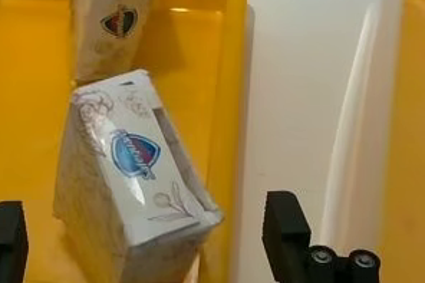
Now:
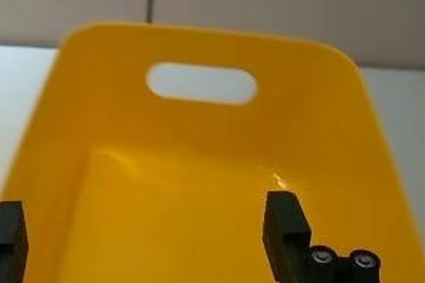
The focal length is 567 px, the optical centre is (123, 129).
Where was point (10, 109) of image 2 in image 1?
out of view
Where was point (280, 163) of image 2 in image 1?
out of view
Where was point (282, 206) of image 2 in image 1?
on the gripper
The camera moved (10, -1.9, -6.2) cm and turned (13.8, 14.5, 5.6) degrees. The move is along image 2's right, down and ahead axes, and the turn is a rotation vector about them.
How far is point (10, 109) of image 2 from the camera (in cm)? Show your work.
In image 1: out of view, so can't triangulate
Depth by eye ≈ 51.2 cm
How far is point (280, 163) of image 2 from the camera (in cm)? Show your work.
In image 1: out of view, so can't triangulate
Depth by eye ≈ 45.2 cm
